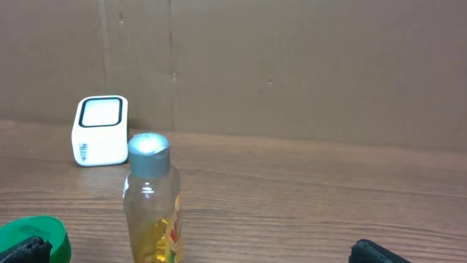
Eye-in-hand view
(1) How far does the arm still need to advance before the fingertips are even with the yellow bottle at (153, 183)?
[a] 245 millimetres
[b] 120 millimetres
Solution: b
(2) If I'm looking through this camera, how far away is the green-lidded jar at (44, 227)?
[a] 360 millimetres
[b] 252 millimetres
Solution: b
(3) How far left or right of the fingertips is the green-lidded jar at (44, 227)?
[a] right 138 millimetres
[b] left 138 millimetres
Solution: b
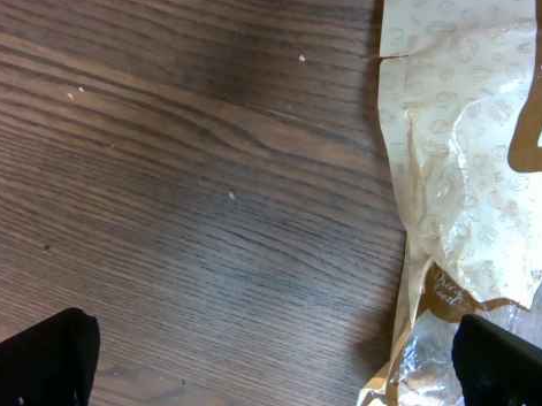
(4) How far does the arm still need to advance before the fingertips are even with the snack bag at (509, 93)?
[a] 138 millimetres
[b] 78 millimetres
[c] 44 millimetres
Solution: c
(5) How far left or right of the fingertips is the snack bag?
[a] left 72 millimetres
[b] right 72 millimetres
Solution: b
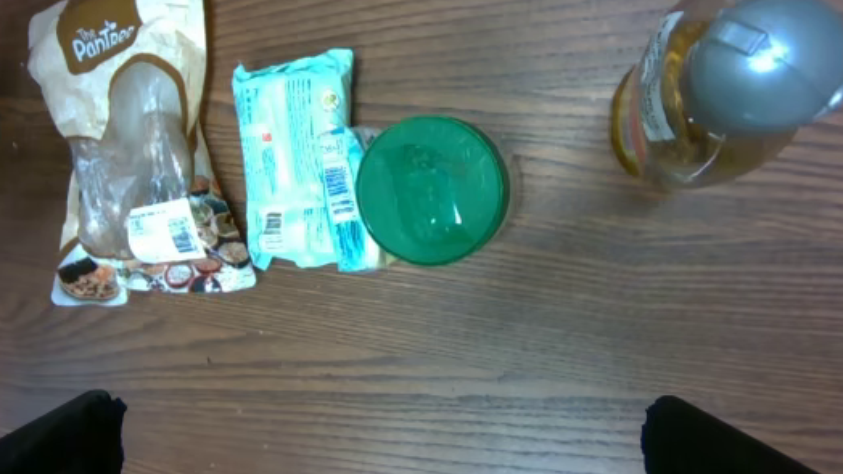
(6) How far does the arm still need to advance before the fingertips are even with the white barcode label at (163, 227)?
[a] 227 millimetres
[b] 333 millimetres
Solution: a
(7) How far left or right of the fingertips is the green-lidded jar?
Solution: Right 16 millimetres.
